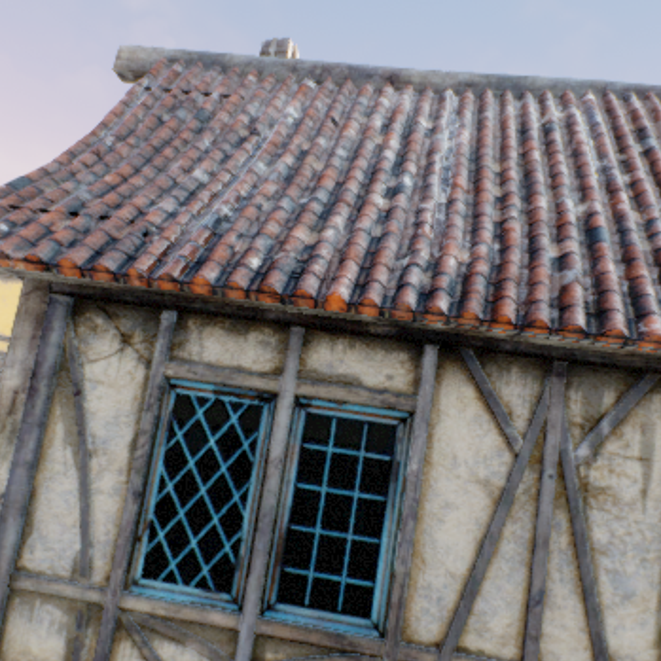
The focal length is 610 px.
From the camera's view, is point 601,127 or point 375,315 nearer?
point 375,315

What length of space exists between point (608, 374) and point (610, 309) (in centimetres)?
46

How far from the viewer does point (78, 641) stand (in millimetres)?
3710

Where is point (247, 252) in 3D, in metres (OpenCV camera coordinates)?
(-0.51, -0.48, 3.83)

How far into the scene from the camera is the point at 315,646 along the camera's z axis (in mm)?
3550

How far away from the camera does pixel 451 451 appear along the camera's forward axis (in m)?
3.67

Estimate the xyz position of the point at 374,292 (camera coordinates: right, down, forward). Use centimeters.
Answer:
(26, -21, 350)

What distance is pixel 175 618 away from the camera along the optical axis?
12.0ft

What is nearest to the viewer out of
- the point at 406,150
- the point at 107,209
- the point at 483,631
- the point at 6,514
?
the point at 483,631

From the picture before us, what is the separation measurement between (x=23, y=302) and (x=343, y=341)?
2.23 m

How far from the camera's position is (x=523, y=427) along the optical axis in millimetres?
3640

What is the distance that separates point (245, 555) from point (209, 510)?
36cm

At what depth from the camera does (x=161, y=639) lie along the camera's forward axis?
3670mm

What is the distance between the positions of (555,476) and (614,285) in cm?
121

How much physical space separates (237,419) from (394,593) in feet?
4.68

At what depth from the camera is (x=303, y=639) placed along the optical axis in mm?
3541

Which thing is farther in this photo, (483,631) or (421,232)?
(421,232)

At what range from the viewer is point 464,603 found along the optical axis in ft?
11.4

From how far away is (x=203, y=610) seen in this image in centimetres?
364

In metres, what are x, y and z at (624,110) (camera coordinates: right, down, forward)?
(2.84, -2.11, 5.80)

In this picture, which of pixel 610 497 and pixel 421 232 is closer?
pixel 610 497

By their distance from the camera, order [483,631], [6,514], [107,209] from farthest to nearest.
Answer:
[107,209] → [6,514] → [483,631]

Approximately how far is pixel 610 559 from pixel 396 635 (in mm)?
1326
